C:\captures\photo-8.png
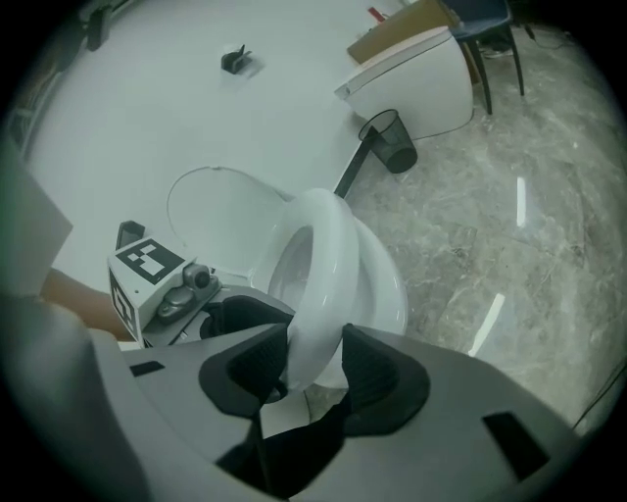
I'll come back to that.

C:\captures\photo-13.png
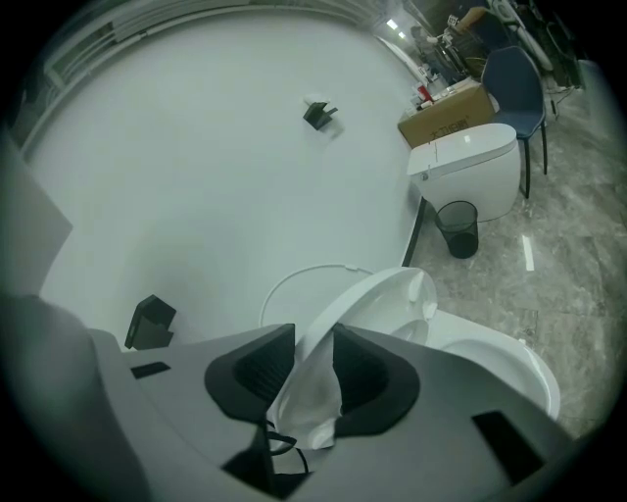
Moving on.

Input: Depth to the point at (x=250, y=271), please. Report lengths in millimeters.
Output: 494 mm.
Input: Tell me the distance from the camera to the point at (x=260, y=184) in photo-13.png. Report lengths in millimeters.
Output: 500 mm.
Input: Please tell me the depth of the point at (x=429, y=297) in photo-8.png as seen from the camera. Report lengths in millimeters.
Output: 404 mm.
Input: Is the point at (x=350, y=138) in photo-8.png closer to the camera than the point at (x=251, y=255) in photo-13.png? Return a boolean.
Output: False
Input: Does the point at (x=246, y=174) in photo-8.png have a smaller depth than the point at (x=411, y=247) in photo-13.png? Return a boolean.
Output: True
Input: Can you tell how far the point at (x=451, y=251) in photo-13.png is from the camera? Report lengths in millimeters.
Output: 713 mm.
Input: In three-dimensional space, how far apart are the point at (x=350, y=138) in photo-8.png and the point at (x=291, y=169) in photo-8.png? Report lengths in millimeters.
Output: 511 mm.
